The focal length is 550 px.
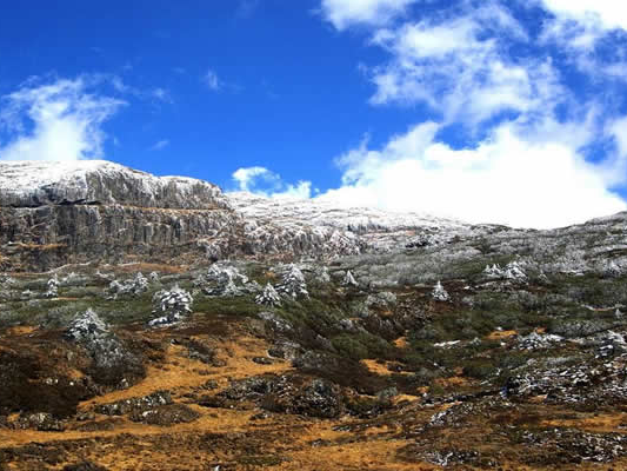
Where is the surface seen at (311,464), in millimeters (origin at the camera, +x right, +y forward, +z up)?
(-120, 24313, -10133)

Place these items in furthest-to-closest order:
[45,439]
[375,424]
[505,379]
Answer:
[505,379]
[375,424]
[45,439]

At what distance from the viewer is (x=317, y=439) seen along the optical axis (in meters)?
29.0

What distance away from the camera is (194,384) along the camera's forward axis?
119 ft

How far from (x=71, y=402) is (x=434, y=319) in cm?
4402

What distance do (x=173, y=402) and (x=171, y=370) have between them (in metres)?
5.24

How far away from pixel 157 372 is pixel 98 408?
21.8 feet

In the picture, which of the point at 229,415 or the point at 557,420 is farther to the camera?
the point at 229,415

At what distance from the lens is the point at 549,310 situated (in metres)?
68.4

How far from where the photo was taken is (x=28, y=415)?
1108 inches

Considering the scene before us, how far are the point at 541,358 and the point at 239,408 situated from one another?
2339cm

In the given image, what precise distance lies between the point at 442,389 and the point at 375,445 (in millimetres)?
14577

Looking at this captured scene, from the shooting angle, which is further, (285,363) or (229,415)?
(285,363)

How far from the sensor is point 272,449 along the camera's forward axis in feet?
87.2

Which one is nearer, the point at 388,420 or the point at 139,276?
the point at 388,420

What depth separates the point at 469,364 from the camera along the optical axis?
46.2 metres

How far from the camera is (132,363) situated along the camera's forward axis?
3704cm

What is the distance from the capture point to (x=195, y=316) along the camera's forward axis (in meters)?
52.9

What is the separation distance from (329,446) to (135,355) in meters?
17.3

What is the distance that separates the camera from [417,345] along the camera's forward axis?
55.6 metres

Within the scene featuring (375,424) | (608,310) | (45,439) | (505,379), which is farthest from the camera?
(608,310)

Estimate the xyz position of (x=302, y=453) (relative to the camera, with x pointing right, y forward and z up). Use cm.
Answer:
(-52, 2610, -1039)

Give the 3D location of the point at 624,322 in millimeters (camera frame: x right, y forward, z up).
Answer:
(31188, 57234, -8734)
